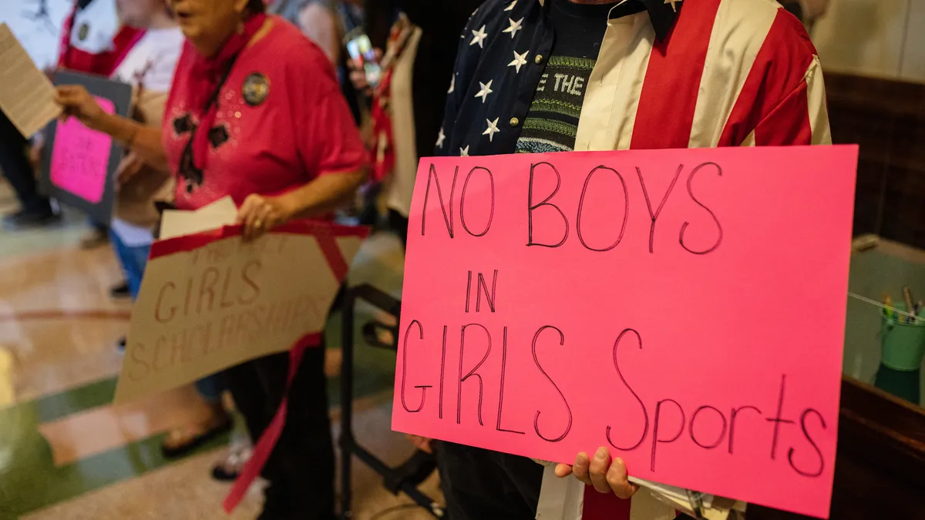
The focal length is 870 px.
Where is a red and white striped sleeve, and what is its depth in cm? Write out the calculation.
Location: (781, 92)
Edge pixels: (769, 144), (797, 21)
Apparent size = √((797 − 769)² + (144 − 21)²) = 126 px
Physical size ≈ 16.2 cm
Depth = focal length × physical size / apparent size = 870 × 16.2 / 126 = 111.9 cm
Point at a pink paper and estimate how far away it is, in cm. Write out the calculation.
Location: (637, 313)
Edge pixels: (403, 294), (843, 331)
Apparent size = √((843 − 403)² + (331 − 294)²) = 442 px
Physical size ≈ 55.1 cm
Depth = focal length × physical size / apparent size = 870 × 55.1 / 442 = 108.5 cm
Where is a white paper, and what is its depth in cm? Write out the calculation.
Location: (198, 219)
Edge pixels: (161, 229), (237, 209)
Apparent size = √((237 − 161)² + (229 − 209)²) = 79 px
Physical size ≈ 15.1 cm
Depth = focal length × physical size / apparent size = 870 × 15.1 / 79 = 166.3 cm
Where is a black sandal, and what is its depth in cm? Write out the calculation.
Location: (197, 441)
Edge pixels: (163, 455), (233, 423)
Apparent size = √((233 − 163)² + (455 − 423)²) = 77 px
Physical size ≈ 21.7 cm
Depth = focal length × physical size / apparent size = 870 × 21.7 / 77 = 245.2 cm
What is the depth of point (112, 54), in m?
2.374
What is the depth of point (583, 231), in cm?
111.1
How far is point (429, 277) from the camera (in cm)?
119.1
